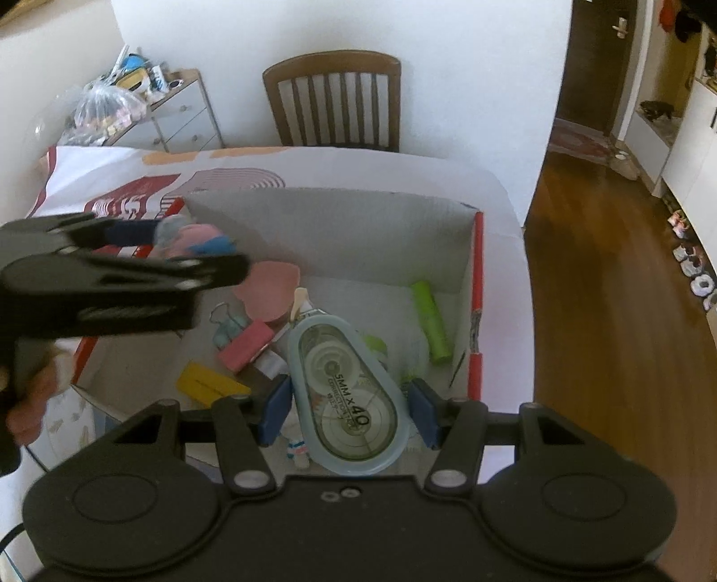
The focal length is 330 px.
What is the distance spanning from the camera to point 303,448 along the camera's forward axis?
23.3cm

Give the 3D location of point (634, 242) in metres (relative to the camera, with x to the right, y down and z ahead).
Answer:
(1.532, -0.342, 1.292)

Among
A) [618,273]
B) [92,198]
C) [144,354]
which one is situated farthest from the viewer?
[618,273]

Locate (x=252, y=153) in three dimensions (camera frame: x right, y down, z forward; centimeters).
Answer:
(-17.0, -26.2, 51.4)

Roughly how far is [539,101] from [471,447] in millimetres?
1170

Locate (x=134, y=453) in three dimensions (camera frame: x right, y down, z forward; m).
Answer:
(-0.047, 0.032, 0.056)

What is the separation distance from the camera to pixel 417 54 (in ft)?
2.627

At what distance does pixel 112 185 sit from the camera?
552 millimetres

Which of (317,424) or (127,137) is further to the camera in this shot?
(127,137)

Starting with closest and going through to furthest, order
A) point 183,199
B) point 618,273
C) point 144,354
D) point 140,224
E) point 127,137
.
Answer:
point 140,224, point 144,354, point 183,199, point 127,137, point 618,273

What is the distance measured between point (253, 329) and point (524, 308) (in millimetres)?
257

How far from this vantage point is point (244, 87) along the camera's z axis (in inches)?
39.40

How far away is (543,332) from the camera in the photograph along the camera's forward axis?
109.5cm

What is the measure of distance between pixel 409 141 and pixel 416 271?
0.965 m

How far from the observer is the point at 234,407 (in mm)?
88

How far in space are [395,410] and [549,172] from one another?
6.838 feet

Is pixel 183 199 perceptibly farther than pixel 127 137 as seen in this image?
No

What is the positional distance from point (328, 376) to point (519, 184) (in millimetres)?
1269

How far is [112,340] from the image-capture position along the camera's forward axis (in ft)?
0.727

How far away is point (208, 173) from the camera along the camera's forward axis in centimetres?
49.8

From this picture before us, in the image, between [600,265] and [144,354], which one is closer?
[144,354]

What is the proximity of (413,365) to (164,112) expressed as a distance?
1.141 metres

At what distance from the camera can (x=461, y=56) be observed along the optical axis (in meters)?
0.765
